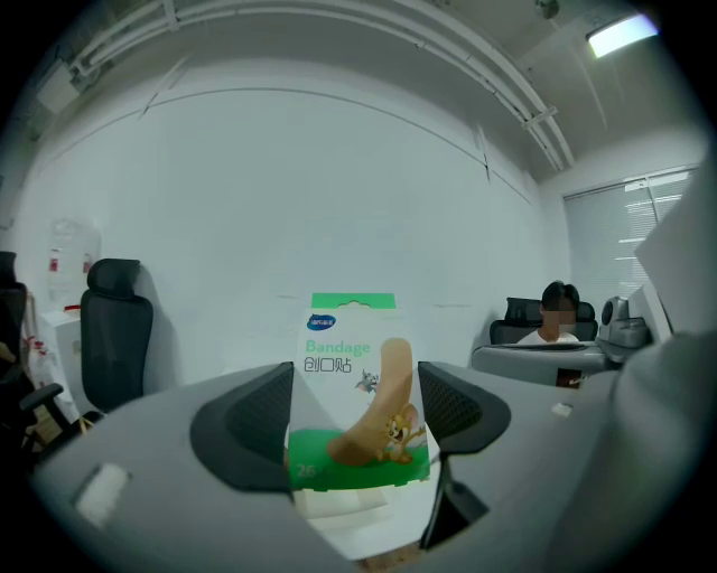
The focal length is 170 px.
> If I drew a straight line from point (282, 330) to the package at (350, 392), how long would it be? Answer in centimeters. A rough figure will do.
~63 cm
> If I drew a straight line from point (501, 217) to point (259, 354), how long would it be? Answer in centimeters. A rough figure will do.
~176 cm
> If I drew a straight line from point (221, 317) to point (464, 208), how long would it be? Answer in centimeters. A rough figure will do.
~138 cm
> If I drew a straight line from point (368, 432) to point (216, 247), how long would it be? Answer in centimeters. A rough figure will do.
~76 cm
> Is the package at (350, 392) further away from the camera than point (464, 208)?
No
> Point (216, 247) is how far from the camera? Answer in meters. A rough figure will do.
~0.54 m
